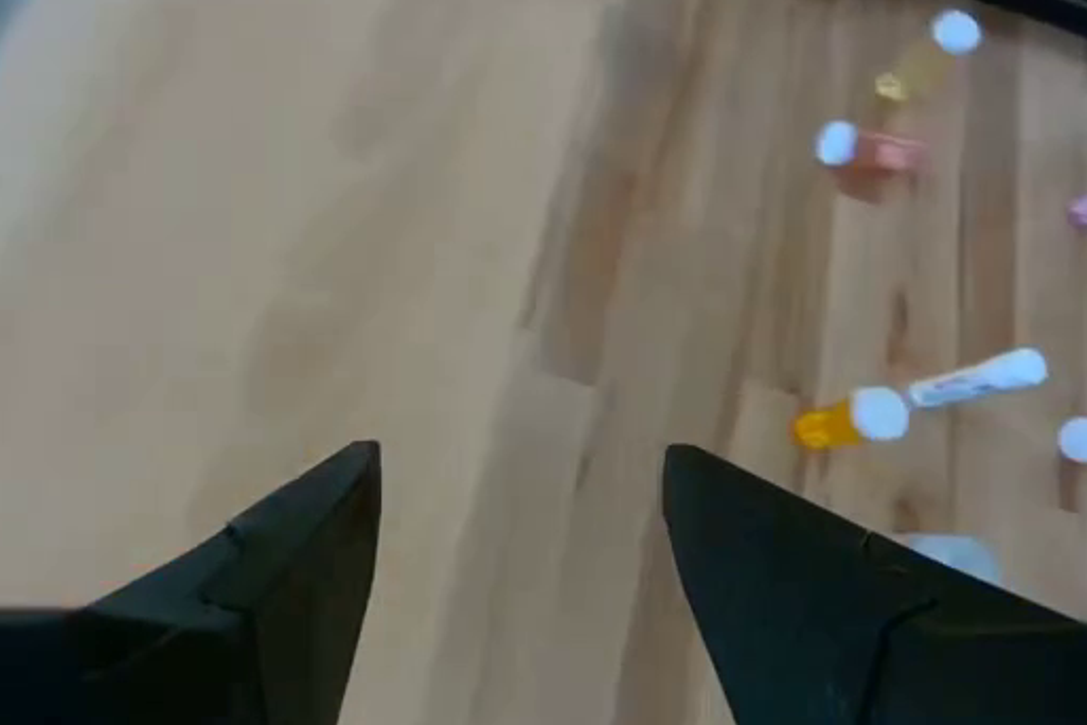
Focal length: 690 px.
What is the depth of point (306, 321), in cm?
21.9
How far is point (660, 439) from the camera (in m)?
0.384
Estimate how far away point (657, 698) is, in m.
0.347
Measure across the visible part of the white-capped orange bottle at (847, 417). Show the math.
True span ≈ 6.5 cm
Endpoints: (792, 425), (908, 410)
Span in pixels = √((908 − 792)² + (425 − 410)²) = 117 px
